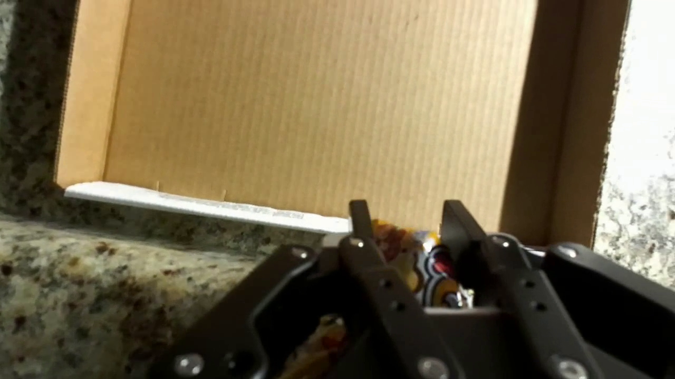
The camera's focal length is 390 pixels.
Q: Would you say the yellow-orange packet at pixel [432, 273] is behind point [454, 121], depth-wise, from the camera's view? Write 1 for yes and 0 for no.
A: 0
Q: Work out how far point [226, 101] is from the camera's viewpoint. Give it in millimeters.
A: Roughly 264mm.
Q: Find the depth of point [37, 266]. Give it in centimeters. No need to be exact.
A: Roughly 15cm.
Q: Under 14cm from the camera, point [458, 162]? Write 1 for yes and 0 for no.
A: 0
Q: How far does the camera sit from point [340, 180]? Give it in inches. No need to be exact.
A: Roughly 11in.
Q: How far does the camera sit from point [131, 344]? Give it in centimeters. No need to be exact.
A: Roughly 15cm.
